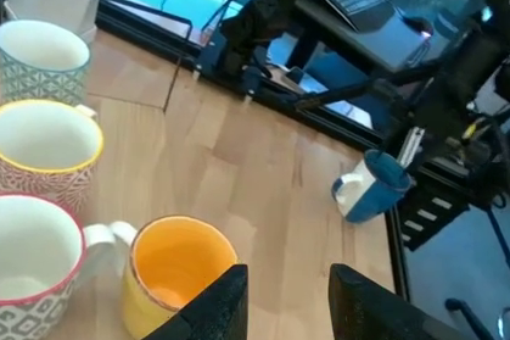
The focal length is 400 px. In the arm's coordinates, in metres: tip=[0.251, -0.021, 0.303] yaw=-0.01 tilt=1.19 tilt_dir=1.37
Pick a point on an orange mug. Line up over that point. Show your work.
Orange mug: at (177, 273)
Going straight down, the gripper lands: below the picture
Error right in the picture ≈ 0.014 m
Error up in the picture ≈ 0.154 m
Picture right, in the arm's axes = (cos(yaw), sin(yaw)) = (cos(-0.01), sin(-0.01)) = (1.000, -0.010)
Picture up, in the arm's axes = (-sin(yaw), cos(yaw)) = (0.010, 1.000)
Move = error right × picture right + error up × picture up = 0.014 × (1.000, -0.010) + 0.154 × (0.010, 1.000) = (0.016, 0.154) m
Goal = tip + move = (0.251, -0.021) + (0.016, 0.154) = (0.267, 0.133) m
Length of the move = √(0.016² + 0.154²) = 0.155 m
Lined up already (within 0.02 m)? 0.155 ≥ 0.02, so no
